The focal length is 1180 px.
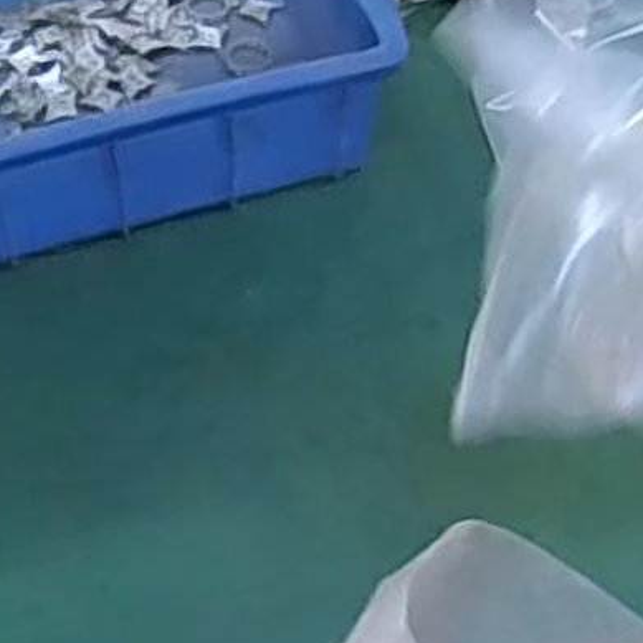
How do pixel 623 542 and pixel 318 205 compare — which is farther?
pixel 318 205

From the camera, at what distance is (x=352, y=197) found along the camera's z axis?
0.497 meters

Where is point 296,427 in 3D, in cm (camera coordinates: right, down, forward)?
(-1.0, 3.9, 44.4)

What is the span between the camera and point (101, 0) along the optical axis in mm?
549

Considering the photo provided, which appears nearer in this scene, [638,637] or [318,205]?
[638,637]

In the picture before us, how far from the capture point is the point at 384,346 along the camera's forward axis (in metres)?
0.455

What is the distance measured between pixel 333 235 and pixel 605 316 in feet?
0.616

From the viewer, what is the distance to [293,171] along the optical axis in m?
0.491

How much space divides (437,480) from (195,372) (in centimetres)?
10.0

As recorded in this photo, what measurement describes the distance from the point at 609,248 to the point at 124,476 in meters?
0.201

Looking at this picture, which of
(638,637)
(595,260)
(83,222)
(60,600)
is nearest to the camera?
(638,637)

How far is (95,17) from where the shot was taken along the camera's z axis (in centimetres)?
54.3

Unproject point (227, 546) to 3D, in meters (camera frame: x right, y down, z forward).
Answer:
(-0.034, 0.079, 0.419)

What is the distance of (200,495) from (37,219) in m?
0.127

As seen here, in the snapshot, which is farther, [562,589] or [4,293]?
[4,293]

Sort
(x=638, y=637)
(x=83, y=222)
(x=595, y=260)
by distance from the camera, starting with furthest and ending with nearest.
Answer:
(x=83, y=222) > (x=595, y=260) > (x=638, y=637)

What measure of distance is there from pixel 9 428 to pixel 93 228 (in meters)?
0.089

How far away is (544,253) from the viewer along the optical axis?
1.036 feet

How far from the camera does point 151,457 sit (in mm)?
434

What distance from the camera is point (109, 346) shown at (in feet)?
1.499

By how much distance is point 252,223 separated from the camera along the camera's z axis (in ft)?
1.628

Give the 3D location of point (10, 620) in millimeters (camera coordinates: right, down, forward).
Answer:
(-104, 100, 394)

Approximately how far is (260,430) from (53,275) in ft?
0.365
